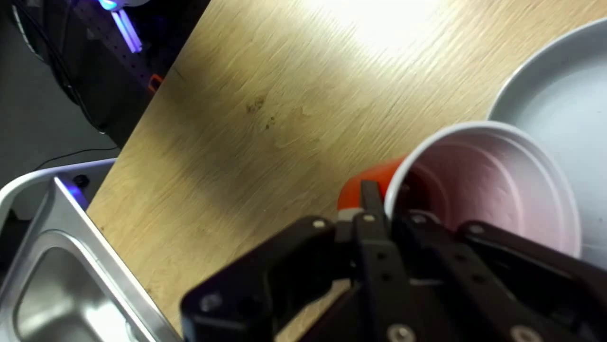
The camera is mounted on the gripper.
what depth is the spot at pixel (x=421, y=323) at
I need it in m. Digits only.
0.073
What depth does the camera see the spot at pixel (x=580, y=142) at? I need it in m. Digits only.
0.284
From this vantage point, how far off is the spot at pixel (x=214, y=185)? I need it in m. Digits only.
0.447
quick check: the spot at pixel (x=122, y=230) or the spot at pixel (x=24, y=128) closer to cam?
spot at pixel (x=122, y=230)
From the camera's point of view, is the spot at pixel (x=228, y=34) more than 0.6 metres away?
no
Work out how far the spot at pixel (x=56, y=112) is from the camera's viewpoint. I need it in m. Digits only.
1.558
